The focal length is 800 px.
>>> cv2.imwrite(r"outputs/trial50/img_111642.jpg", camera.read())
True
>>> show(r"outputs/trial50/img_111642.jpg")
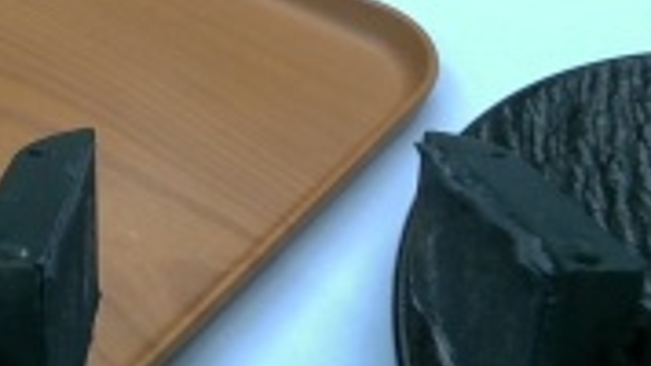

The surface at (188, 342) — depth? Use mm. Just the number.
182
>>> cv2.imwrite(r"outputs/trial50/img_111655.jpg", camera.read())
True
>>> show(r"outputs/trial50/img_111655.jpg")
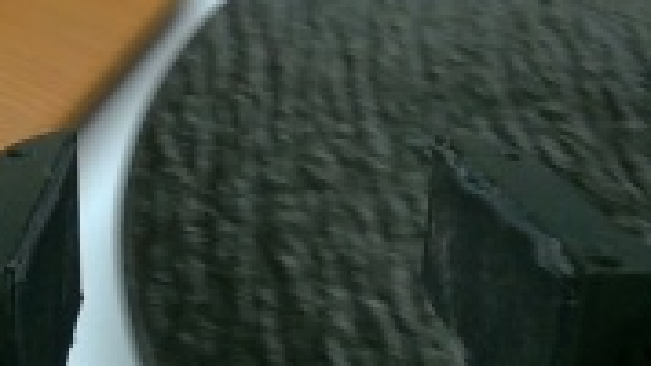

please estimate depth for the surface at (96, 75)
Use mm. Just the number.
204
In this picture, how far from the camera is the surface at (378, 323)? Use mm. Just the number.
167
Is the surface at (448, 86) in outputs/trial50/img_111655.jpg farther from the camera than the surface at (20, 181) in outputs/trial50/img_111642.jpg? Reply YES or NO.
YES.
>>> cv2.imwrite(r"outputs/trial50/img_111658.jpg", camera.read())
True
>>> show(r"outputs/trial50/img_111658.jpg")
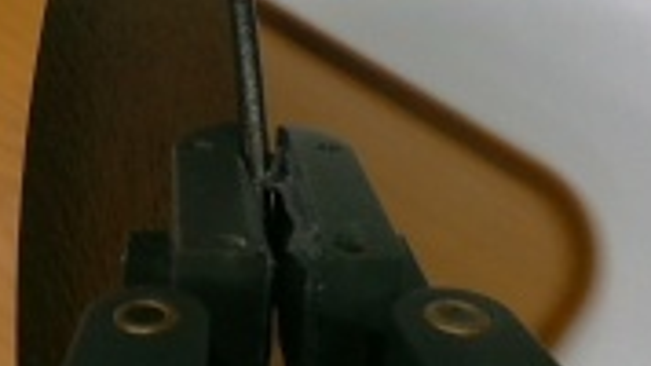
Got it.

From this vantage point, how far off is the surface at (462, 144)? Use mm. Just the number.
284
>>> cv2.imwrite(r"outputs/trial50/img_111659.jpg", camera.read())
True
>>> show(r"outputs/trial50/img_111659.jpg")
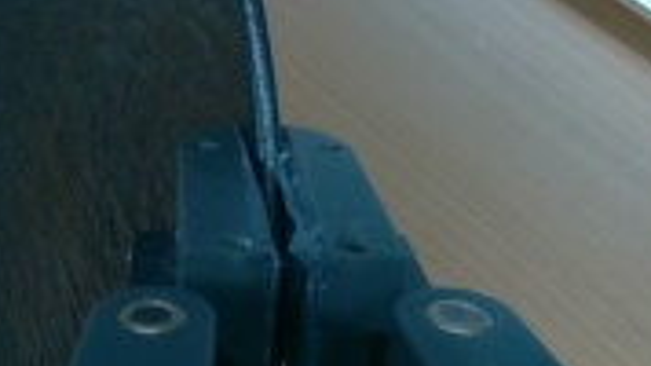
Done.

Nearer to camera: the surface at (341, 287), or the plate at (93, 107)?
surface at (341, 287)
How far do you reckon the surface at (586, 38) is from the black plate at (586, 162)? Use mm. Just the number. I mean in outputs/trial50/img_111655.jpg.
40
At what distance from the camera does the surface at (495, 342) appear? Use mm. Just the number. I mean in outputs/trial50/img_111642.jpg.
85
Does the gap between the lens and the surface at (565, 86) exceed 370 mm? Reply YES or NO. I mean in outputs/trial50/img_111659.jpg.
NO.
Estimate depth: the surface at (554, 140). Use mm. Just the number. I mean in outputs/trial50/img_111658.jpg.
284
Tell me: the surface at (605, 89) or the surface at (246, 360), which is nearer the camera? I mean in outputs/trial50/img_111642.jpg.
surface at (246, 360)
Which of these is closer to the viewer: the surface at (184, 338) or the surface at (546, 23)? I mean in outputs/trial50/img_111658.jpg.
surface at (184, 338)
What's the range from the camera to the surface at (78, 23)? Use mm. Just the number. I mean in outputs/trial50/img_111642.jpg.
269
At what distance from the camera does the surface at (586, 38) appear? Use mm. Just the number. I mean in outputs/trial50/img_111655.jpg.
220
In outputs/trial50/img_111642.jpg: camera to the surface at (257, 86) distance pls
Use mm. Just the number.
251
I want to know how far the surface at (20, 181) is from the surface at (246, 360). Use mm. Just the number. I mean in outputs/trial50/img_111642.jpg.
112
